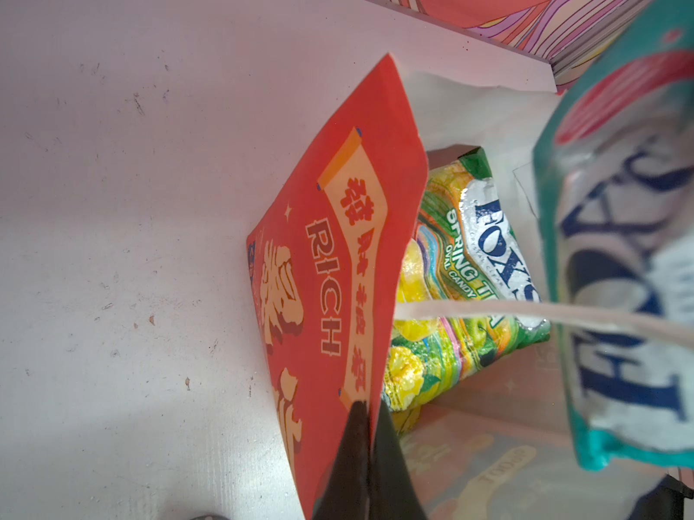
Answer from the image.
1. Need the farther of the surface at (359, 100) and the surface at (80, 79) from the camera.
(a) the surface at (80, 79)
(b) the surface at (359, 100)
(a) the surface at (80, 79)
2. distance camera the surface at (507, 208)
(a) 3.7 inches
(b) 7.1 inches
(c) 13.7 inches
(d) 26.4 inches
(b) 7.1 inches
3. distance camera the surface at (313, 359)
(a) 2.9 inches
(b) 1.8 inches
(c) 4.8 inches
(c) 4.8 inches
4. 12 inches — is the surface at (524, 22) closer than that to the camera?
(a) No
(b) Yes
(a) No
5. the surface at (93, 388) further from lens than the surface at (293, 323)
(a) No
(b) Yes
(b) Yes
